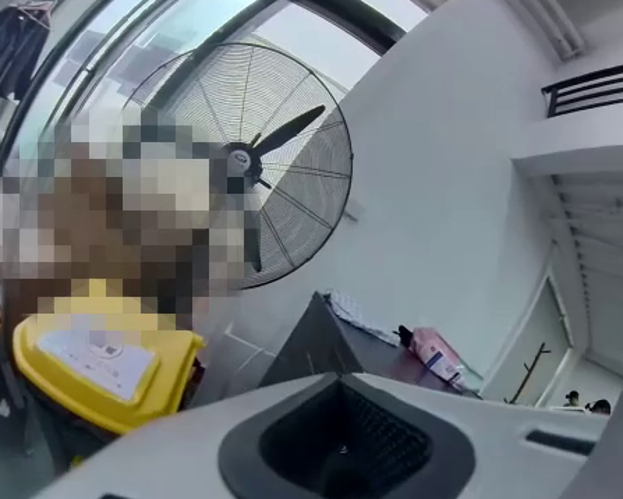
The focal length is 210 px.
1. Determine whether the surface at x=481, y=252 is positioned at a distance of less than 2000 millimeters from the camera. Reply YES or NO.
YES
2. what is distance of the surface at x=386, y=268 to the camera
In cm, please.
105.4 centimeters
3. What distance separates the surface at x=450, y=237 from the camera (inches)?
43.3 inches
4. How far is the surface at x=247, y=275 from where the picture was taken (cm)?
69.0 centimeters
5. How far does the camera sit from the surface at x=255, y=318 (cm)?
96.2 centimeters
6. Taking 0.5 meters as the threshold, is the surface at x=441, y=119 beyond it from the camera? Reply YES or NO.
YES
